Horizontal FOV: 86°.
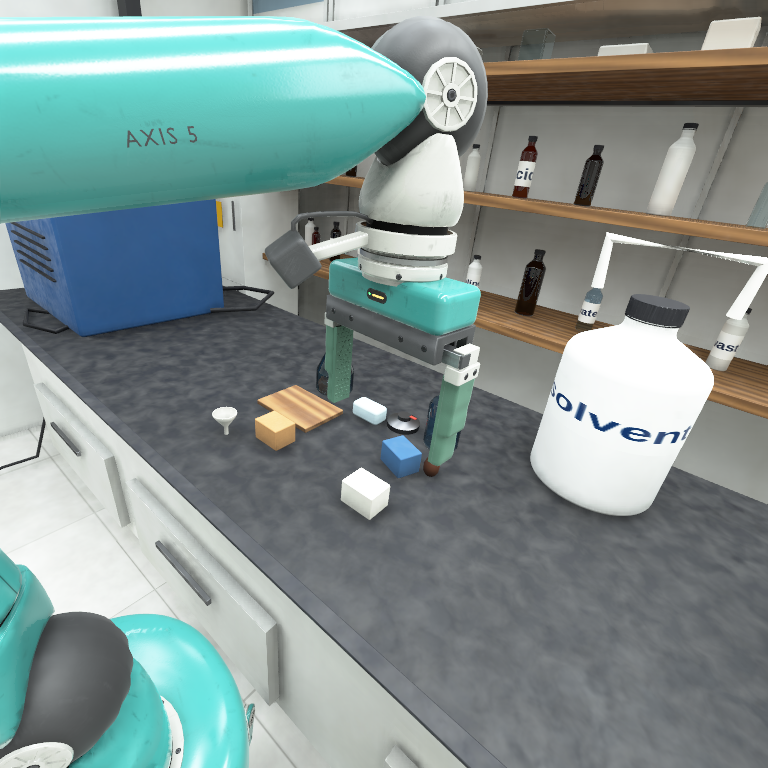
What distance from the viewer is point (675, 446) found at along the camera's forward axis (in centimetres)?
81.9

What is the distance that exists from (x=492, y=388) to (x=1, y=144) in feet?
8.45

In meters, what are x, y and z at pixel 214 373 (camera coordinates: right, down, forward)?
(-0.531, -0.033, 1.290)

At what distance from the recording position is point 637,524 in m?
0.88

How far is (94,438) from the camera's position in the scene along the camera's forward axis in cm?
149.6

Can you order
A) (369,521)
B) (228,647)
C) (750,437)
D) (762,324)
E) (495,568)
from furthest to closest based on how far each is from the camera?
(750,437) > (762,324) > (228,647) > (369,521) > (495,568)

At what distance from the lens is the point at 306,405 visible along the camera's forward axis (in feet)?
3.77

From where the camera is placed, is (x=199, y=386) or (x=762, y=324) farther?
(x=762, y=324)

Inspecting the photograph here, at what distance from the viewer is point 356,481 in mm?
828

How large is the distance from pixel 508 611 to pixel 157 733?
1.637 ft

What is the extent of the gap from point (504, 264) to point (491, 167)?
0.51 m

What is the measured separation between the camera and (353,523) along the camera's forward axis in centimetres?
80.1

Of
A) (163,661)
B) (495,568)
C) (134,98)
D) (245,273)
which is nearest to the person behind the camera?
(134,98)

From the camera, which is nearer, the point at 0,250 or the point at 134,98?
the point at 134,98

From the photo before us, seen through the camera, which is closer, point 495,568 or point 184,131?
point 184,131

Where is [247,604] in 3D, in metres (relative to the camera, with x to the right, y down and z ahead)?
(-0.331, 0.535, 0.999)

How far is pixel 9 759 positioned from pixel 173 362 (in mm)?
1147

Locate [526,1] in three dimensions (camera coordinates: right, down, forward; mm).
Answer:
(519, -1394, 1501)

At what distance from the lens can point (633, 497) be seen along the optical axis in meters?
0.86

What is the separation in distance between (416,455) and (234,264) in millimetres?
2232

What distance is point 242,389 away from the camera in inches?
47.98

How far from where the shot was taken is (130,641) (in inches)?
22.97

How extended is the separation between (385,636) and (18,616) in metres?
0.46
